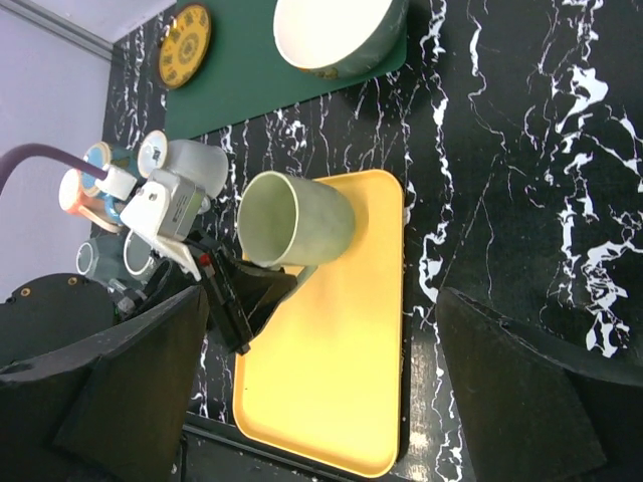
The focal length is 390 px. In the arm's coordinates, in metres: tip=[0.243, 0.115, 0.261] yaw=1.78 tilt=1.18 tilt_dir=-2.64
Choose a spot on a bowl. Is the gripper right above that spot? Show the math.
Bowl: at (334, 39)
Going straight down, the gripper lands at: (486, 313)
Gap right in the image ≈ -0.124 m
Gap up in the image ≈ 0.310 m
Image right, in the arm's axes = (cos(yaw), sin(yaw)) = (cos(1.78), sin(1.78)) = (-0.208, 0.978)
Image up, in the arm's axes = (-sin(yaw), cos(yaw)) = (-0.978, -0.208)
Move = gap right × image right + gap up × image up = -0.124 × (-0.208, 0.978) + 0.310 × (-0.978, -0.208) = (-0.277, -0.186) m
Target = tip + move = (0.243, 0.115) + (-0.277, -0.186) = (-0.034, -0.071) m
Length of the move = √((-0.277)² + (-0.186)²) = 0.334 m
Lined up (within 0.02 m)? 0.334 ≥ 0.02, so no
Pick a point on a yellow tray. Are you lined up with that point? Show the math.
Yellow tray: at (315, 396)
Going straight down, the gripper lands at: (486, 313)
Gap right in the image ≈ -0.187 m
Gap up in the image ≈ -0.083 m
Image right, in the arm's axes = (cos(yaw), sin(yaw)) = (cos(1.78), sin(1.78)) = (-0.208, 0.978)
Image up, in the arm's axes = (-sin(yaw), cos(yaw)) = (-0.978, -0.208)
Move = gap right × image right + gap up × image up = -0.187 × (-0.208, 0.978) + (-0.083) × (-0.978, -0.208) = (0.120, -0.166) m
Target = tip + move = (0.243, 0.115) + (0.120, -0.166) = (0.363, -0.051) m
Length of the move = √(0.120² + (-0.166)²) = 0.205 m
Lined up (within 0.02 m)? 0.205 ≥ 0.02, so no
